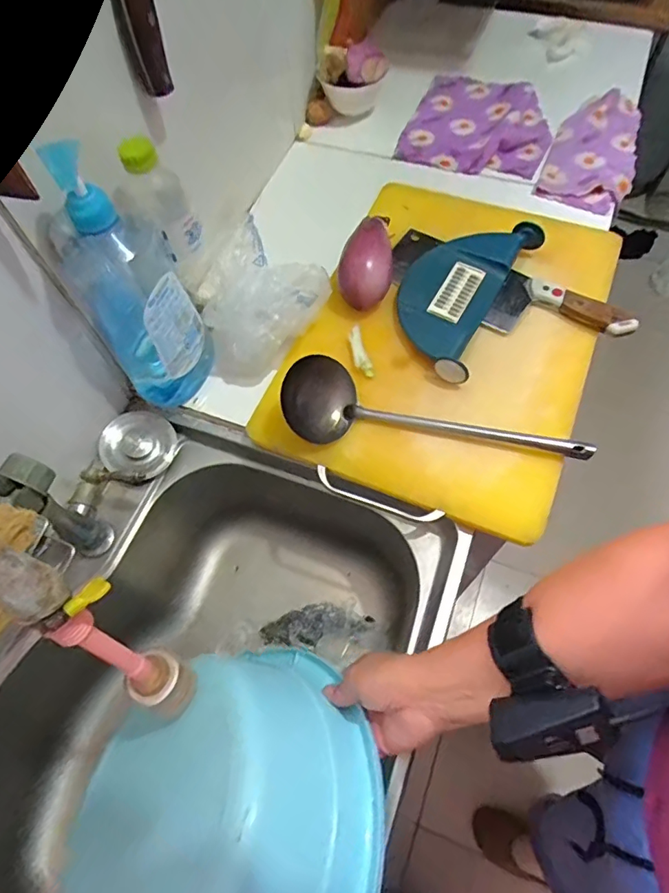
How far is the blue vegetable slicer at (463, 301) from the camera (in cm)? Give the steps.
Endpoints: (532, 223), (444, 381)
Real span ≈ 21.9 cm
Span in pixels = √((532 - 444)² + (381 - 223)²) = 181 px
Focal length ≈ 510 px
Distance from the camera = focal length · real span / span in pixels = 510 · 21.9 / 181 = 61.7 cm
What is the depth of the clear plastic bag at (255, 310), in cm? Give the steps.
Endpoints: (314, 264), (227, 382)
Real span ≈ 16.7 cm
Span in pixels = √((314 - 227)² + (382 - 264)²) = 147 px
Distance from the camera = focal length · real span / span in pixels = 510 · 16.7 / 147 = 57.9 cm
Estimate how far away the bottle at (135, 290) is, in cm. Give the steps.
Endpoints: (37, 146), (199, 388)
Real span ≈ 29.1 cm
Span in pixels = √((199 - 37)² + (388 - 146)²) = 291 px
Distance from the camera = focal length · real span / span in pixels = 510 · 29.1 / 291 = 51.0 cm
